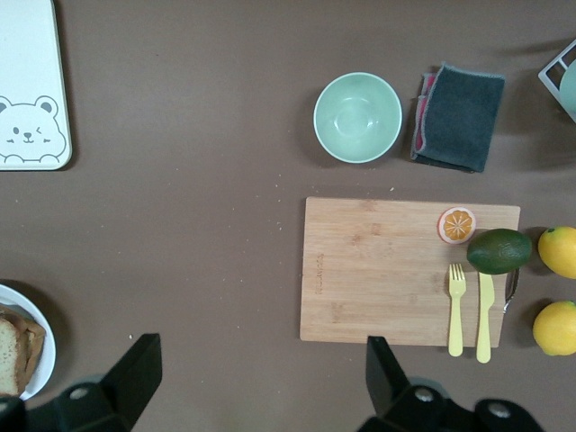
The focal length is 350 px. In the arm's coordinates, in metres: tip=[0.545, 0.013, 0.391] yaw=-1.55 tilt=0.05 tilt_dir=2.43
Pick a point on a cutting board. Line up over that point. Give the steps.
Cutting board: at (374, 265)
Going straight down, the gripper lands at: (289, 217)
Gap right in the image ≈ 0.133 m
Gap up in the image ≈ -0.075 m
Image right, in the arm's axes = (cos(yaw), sin(yaw)) = (cos(-1.55), sin(-1.55)) = (0.021, -1.000)
Image up, in the arm's axes = (-sin(yaw), cos(yaw)) = (1.000, 0.021)
Move = gap right · image right + gap up · image up = 0.133 · (0.021, -1.000) + (-0.075) · (1.000, 0.021) = (-0.072, -0.135) m
Goal = tip + move = (0.545, 0.013) + (-0.072, -0.135) = (0.473, -0.122) m
Distance to move = √((-0.072)² + (-0.135)²) = 0.153 m
Lined up already (within 0.02 m)? 0.153 ≥ 0.02, so no
